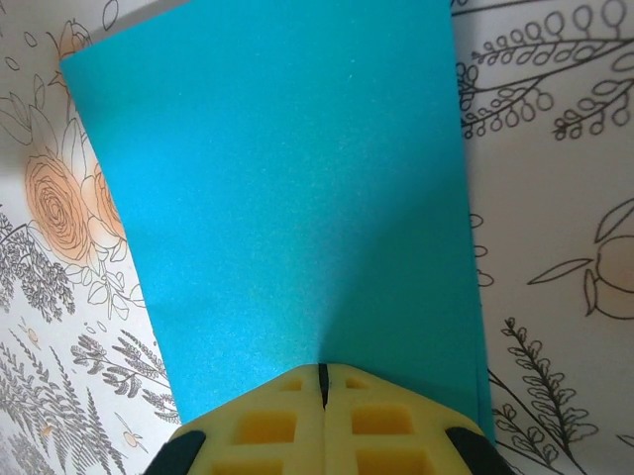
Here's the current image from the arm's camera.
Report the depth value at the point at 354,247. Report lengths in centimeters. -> about 7.7 centimeters
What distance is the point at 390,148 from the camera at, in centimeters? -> about 6.7 centimeters
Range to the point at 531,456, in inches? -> about 2.9 inches
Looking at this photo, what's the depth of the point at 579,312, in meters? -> about 0.061 meters
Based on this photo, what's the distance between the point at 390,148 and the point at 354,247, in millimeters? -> about 21 millimeters
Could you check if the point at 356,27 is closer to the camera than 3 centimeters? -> no
